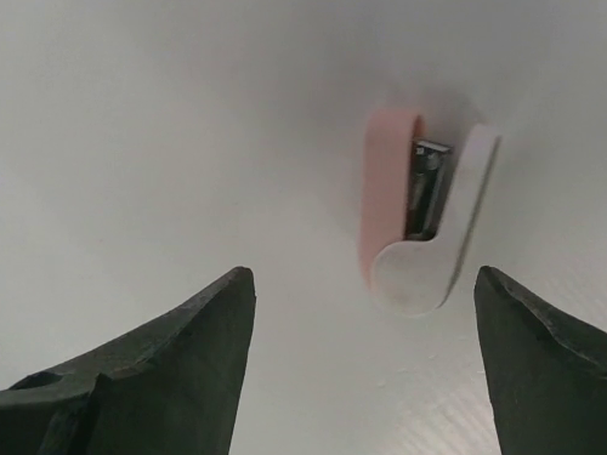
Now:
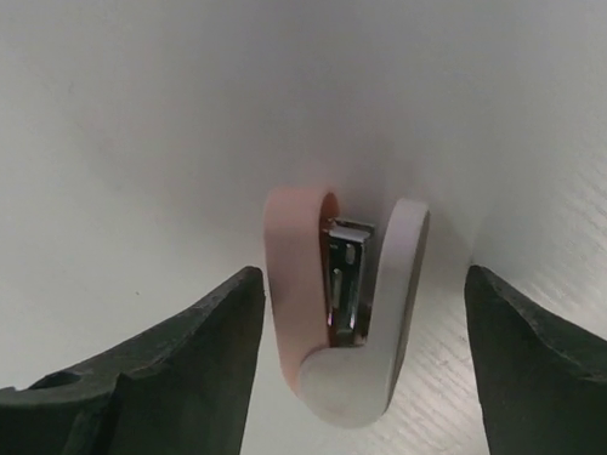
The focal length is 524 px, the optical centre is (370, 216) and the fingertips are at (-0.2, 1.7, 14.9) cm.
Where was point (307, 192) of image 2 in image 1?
[401, 113]
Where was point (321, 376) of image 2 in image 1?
[392, 267]
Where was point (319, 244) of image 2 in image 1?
[410, 147]
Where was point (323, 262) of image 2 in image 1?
[410, 165]
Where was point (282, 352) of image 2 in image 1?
[361, 245]
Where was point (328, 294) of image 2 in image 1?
[409, 194]
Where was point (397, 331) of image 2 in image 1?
[466, 227]
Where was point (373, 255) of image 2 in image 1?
[450, 167]
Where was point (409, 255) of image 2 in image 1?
[482, 167]
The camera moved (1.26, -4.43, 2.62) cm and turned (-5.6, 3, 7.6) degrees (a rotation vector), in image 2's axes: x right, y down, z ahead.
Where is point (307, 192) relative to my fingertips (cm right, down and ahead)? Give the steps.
Match in image 1: (401, 113)
Lens distortion: small
Without the rotation = (401, 113) rotated by (5.6, -3, -7.6) degrees = (356, 57)
Disparity in y = 57 - 192 = -135 px
Pixels from centre = 57 - 216 = -159 px
Depth = (focal length × move down - pixels from centre × move ahead) / disparity = (524 × (-4.43) - (-159) × 2.62) / (-135) = (-2321.32 - (-416.58)) / (-135) = -1904.74 / (-135) = 14.1 cm
Right of the camera = (x - centre x) × depth / focal length = (307 - 370) × 14.1 / 524 = -1.7 cm
Down from the camera = (y - centre y) × depth / focal length = (192 - 216) × 14.1 / 524 = -0.6 cm
Offset = (right, down, depth) - fingertips = (-1.7, -0.6, 14.1) - (-0.2, 1.7, 14.9) = (-1.5, -2.3, -0.8) cm
Is that point where the fingertips would close? no
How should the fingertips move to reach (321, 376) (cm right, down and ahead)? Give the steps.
Match in image 1: (392, 267)
Lens distortion: small
Without the rotation = (392, 267) rotated by (5.6, -3, -7.6) degrees = (368, 214)
Disparity in y = 214 - 376 = -162 px
Pixels from centre = 214 - 216 = -2 px
Depth = (focal length × move down - pixels from centre × move ahead) / disparity = (524 × (-4.43) - (-2) × 2.62) / (-162) = (-2321.32 - (-5.24)) / (-162) = -2316.08 / (-162) = 14.3 cm
Right of the camera = (x - centre x) × depth / focal length = (321 - 370) × 14.3 / 524 = -1.3 cm
Down from the camera = (y - centre y) × depth / focal length = (376 - 216) × 14.3 / 524 = 4.4 cm
Offset = (right, down, depth) - fingertips = (-1.3, 4.4, 14.3) - (-0.2, 1.7, 14.9) = (-1.1, 2.7, -0.6) cm
Is that point where the fingertips would close? maybe
